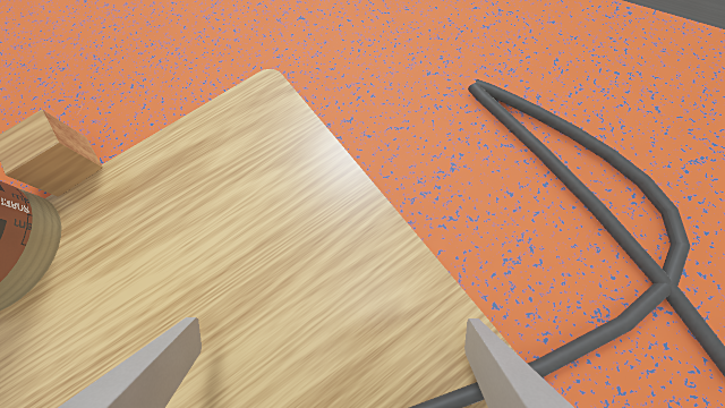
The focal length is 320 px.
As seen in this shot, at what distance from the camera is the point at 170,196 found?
171mm

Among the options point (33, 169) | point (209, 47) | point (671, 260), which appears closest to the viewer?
point (671, 260)

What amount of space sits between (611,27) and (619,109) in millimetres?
60

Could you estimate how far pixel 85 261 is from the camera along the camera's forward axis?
0.529 ft

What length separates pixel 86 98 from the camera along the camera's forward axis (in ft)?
0.67

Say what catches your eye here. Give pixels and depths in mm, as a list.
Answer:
- block [47, 154]: 157 mm

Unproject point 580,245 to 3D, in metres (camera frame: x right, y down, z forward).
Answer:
(0.099, 0.019, 0.145)

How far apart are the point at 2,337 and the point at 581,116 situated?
306mm

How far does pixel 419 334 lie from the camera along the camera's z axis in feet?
0.45

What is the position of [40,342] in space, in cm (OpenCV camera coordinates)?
(-14.9, 6.4, 14.8)

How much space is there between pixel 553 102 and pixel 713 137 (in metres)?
0.07

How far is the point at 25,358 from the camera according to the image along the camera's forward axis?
14.6 cm

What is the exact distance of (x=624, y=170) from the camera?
152 mm

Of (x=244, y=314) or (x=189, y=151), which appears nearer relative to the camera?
(x=244, y=314)

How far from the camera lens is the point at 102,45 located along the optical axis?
8.66 inches

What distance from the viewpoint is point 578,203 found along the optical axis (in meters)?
0.15

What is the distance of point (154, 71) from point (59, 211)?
100 millimetres

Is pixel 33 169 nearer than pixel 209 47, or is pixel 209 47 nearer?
pixel 33 169
